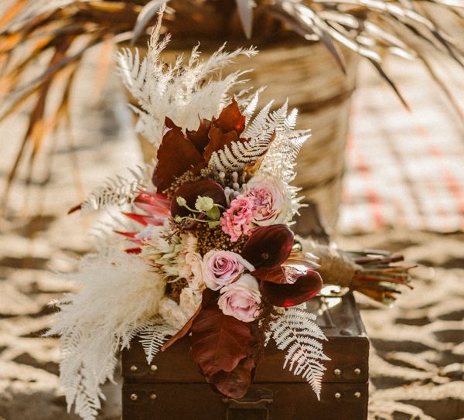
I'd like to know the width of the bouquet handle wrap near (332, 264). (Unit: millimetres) 40 millimetres
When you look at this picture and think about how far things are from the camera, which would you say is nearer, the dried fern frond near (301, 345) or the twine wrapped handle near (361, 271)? The dried fern frond
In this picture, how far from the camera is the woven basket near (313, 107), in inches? 66.3 inches
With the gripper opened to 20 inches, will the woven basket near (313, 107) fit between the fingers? Yes
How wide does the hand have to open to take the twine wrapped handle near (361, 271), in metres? 0.051 metres
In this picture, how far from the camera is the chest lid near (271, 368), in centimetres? 128.4 centimetres
